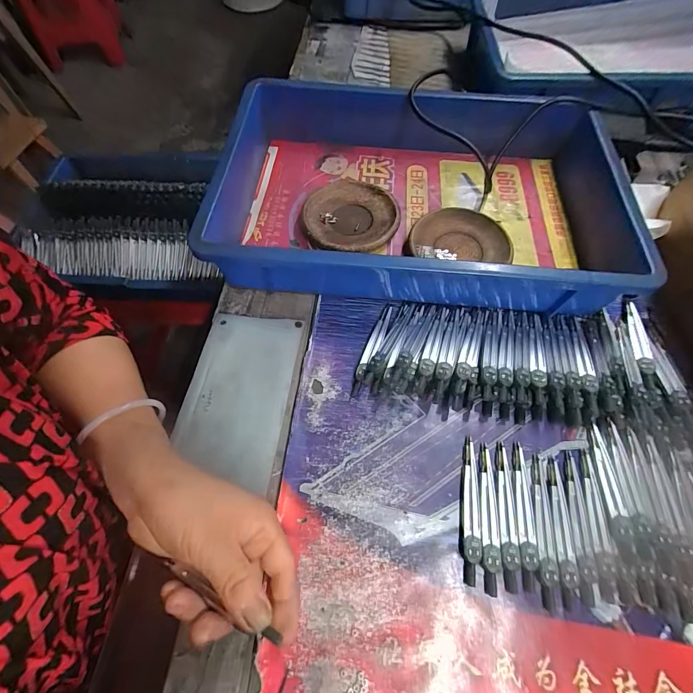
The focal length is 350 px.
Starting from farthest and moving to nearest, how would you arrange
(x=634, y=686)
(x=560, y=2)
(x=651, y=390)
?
(x=560, y=2), (x=651, y=390), (x=634, y=686)

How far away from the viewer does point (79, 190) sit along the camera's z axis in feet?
1.926

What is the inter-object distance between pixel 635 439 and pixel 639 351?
0.088m

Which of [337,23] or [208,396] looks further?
[337,23]

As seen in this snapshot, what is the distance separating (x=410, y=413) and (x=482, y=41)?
24.10 inches

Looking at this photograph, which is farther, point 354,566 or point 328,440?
point 328,440

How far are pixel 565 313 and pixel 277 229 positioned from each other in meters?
0.340

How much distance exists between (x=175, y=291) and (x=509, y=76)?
1.778 feet

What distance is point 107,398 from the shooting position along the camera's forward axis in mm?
288

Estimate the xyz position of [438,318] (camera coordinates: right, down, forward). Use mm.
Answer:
(96, -29, 366)

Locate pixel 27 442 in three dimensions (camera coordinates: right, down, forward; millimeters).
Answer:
(-181, 54, 198)

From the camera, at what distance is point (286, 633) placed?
0.231 meters

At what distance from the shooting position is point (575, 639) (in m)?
0.257

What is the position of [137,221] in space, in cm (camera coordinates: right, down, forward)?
(-32.8, -19.5, 54.9)

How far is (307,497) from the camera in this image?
29.8 cm

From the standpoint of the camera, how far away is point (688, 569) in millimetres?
267

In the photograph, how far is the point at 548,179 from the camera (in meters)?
0.469

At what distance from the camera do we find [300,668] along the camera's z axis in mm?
248

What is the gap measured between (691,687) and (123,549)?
0.421m

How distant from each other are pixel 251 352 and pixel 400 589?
236 mm

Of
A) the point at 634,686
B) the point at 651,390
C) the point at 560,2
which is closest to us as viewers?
the point at 634,686

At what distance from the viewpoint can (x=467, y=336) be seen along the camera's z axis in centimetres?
35.6

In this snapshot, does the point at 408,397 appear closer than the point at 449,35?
Yes
